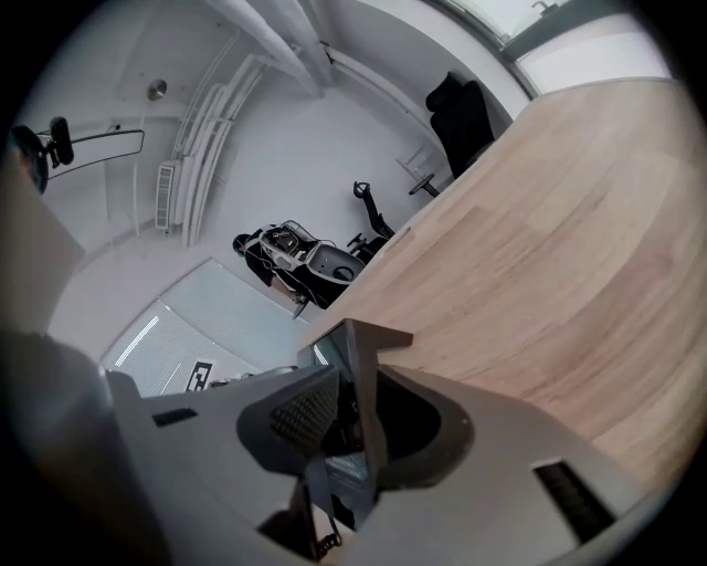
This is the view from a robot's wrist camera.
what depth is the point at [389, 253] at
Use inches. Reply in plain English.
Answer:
That's 18.2 inches.
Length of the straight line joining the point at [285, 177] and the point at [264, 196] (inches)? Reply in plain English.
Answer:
Just about 15.8 inches.
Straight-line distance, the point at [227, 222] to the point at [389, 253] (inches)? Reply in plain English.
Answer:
Approximately 111.6 inches.
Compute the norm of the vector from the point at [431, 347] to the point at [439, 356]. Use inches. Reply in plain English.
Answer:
Roughly 0.6 inches in a straight line.
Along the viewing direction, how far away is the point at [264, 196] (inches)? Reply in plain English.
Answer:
77.1 inches from the camera.
